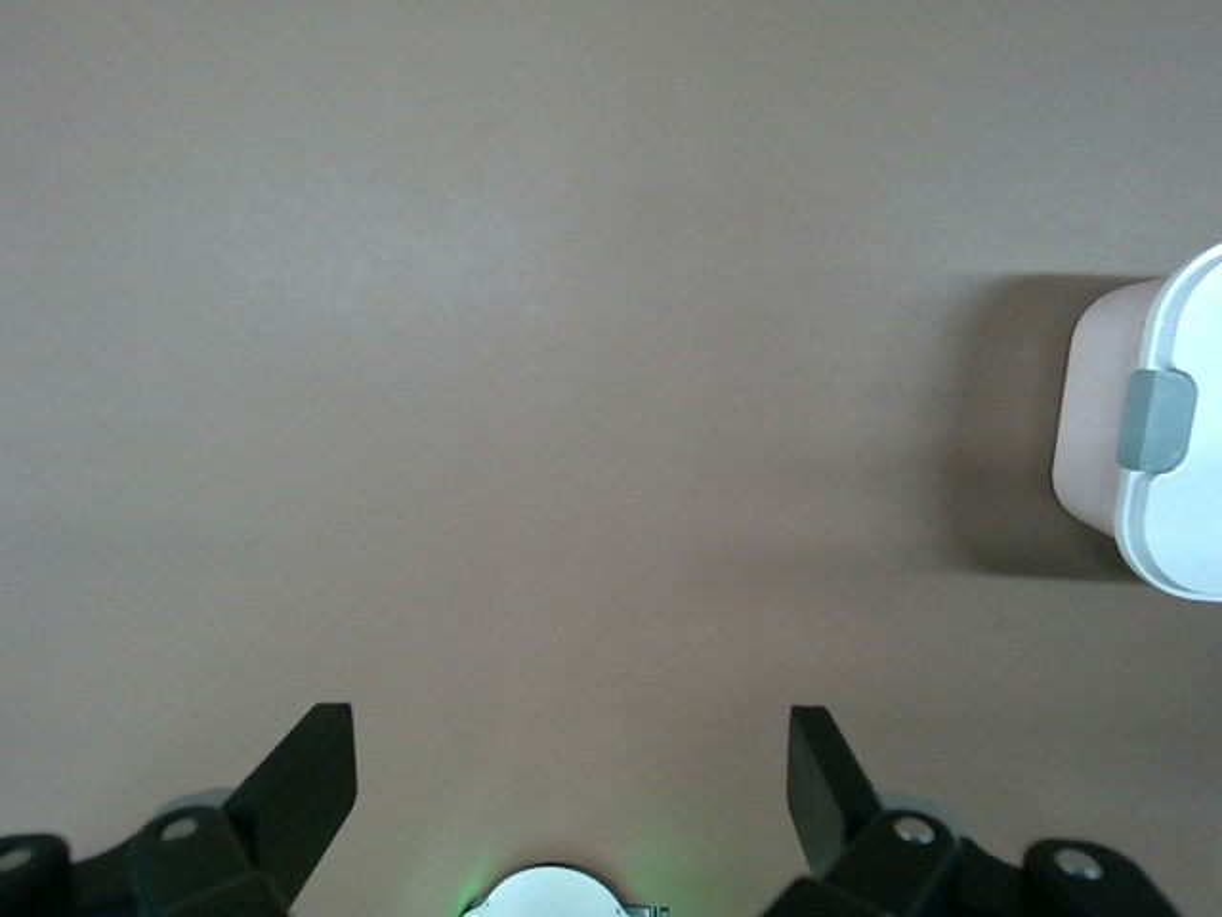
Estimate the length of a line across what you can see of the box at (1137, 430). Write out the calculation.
Real span ≈ 21.3 cm
Edges: (1137, 283), (1137, 572)
Span in the image = 572 − 283 = 289 px
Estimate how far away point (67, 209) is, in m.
0.62
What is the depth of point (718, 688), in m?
0.68
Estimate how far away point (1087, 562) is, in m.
0.65
